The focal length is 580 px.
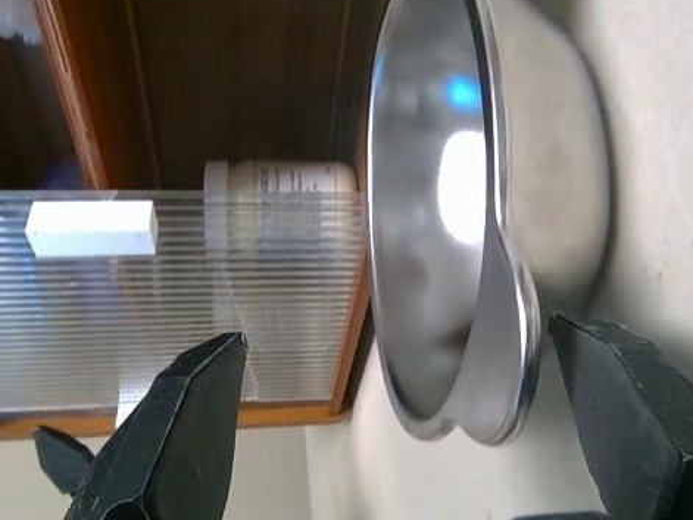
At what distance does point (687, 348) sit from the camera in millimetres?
105

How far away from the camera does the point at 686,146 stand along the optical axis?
109 mm

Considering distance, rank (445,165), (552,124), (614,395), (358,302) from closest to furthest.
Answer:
(614,395), (552,124), (445,165), (358,302)

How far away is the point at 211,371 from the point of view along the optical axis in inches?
3.55

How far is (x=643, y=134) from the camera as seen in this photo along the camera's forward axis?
12.0 cm

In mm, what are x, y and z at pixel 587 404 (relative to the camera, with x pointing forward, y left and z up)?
(92, -39, -23)

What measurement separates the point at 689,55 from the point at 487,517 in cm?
15.5

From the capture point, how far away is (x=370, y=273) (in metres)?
0.243

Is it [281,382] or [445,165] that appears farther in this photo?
[281,382]

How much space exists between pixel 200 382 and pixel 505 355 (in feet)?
0.175

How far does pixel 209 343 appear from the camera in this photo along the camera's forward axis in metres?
0.104

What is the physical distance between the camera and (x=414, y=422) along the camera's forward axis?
0.163 metres

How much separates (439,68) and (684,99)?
9.1 cm

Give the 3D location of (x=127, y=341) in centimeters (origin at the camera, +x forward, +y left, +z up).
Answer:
(36.8, 14.4, -5.3)

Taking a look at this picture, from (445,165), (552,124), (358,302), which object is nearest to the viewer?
(552,124)

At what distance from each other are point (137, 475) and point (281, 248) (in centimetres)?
25.9

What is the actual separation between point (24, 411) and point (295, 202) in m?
0.294

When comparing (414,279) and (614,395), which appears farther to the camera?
(414,279)

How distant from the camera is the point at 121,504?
0.062m

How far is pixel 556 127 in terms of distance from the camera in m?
0.115

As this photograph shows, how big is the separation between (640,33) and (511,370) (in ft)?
0.251

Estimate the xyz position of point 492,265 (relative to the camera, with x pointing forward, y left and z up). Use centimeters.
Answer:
(10.3, -2.6, -0.1)

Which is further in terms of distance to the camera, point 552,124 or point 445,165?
point 445,165
